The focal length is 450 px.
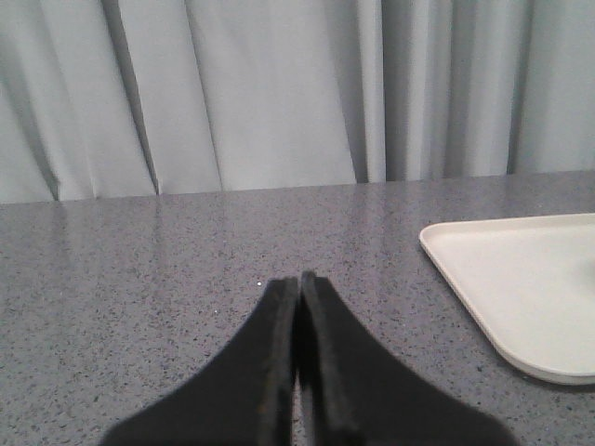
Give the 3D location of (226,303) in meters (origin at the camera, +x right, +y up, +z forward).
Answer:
(-0.057, -0.080, 0.359)

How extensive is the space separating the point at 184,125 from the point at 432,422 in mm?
592

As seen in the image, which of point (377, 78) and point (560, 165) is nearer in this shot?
point (377, 78)

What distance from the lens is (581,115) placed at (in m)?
0.63

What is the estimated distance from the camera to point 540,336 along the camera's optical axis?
11.60 inches

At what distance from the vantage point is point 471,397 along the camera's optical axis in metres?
0.25

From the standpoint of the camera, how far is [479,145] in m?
0.65

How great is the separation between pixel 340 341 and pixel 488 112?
0.62 meters

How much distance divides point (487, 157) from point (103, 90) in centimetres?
52.7

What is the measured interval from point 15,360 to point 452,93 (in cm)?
58.8

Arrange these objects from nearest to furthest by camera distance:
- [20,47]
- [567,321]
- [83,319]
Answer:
[567,321] < [83,319] < [20,47]

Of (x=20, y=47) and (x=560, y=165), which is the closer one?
(x=20, y=47)

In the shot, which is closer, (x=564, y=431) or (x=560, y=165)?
(x=564, y=431)

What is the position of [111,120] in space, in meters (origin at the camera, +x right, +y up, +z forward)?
(-0.248, 0.109, 0.607)

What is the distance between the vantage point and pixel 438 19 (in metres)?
0.60

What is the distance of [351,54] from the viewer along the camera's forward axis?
2.015 ft

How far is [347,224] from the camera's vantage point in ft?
1.65

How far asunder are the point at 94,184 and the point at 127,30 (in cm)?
21.4

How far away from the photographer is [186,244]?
0.47 meters

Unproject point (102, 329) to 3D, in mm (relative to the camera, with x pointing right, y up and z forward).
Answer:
(-143, -93, 335)

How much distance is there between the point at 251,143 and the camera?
63.5 cm

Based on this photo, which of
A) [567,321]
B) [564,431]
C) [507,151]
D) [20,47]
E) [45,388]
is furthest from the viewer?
[507,151]

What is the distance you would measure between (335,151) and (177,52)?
0.24m
